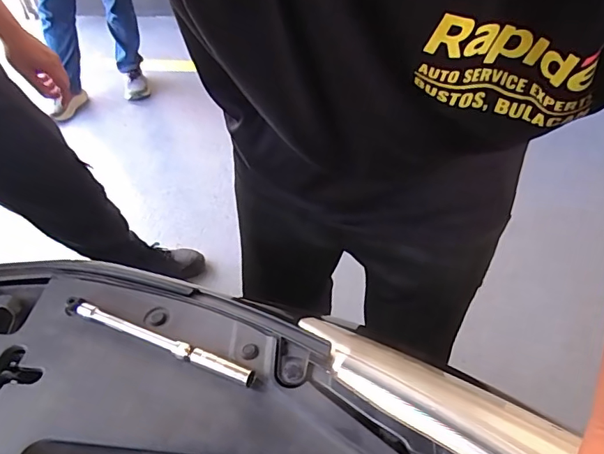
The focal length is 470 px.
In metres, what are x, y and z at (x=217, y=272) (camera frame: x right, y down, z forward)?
(-0.276, 0.146, 1.542)

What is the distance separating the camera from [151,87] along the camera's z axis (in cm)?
235.9

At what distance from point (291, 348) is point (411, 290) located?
8.74 inches

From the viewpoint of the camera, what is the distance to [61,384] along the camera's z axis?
487mm

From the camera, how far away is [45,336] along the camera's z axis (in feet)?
1.772

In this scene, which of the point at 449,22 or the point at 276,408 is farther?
the point at 276,408

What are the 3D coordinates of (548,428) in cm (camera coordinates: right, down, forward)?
(20.1, 16.4, 38.7)

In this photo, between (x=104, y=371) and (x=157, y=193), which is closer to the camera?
(x=104, y=371)

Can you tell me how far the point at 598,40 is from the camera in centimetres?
18.8

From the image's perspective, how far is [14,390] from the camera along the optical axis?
0.489 m

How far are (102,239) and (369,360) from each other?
0.931 metres

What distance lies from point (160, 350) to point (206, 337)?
0.050m

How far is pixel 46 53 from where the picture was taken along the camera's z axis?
89.6cm

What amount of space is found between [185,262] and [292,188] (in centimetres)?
104.9

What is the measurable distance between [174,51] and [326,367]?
7.581ft

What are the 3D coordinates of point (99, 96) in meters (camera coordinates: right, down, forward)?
(-1.012, -0.653, 2.368)

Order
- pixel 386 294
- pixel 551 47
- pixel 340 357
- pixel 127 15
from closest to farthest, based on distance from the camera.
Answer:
pixel 551 47, pixel 340 357, pixel 386 294, pixel 127 15

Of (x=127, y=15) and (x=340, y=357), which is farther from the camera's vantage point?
(x=127, y=15)

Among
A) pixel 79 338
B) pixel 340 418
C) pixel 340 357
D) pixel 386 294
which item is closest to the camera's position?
pixel 340 418

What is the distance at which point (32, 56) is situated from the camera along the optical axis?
883 mm

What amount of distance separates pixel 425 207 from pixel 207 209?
4.191ft

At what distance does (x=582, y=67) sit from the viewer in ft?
0.656

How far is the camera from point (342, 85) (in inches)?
10.90
